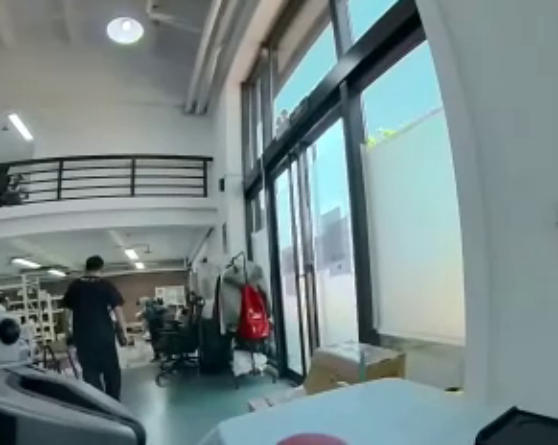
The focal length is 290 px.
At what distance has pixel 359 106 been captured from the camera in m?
2.133

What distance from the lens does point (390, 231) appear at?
1.755 m

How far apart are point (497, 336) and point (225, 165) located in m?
4.352

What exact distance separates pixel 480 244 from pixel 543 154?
351 millimetres

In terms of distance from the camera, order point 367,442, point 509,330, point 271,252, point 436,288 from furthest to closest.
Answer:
point 271,252
point 436,288
point 509,330
point 367,442

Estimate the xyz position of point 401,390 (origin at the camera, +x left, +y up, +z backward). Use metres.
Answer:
(-0.360, -0.479, -0.696)

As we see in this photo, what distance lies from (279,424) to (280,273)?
283.4 centimetres

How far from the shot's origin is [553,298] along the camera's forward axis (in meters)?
0.593

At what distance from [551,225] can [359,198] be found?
4.543ft

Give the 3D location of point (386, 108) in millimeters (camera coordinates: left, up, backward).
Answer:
(-683, 788, -1897)

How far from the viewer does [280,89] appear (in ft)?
12.878

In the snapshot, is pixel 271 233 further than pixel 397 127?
Yes

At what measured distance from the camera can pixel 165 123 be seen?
554.3 cm

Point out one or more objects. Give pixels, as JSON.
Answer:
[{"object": "person", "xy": [98, 325]}]

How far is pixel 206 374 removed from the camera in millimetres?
3610

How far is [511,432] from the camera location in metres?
0.269

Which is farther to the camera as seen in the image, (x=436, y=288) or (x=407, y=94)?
(x=407, y=94)

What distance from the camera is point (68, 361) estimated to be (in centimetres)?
386.0
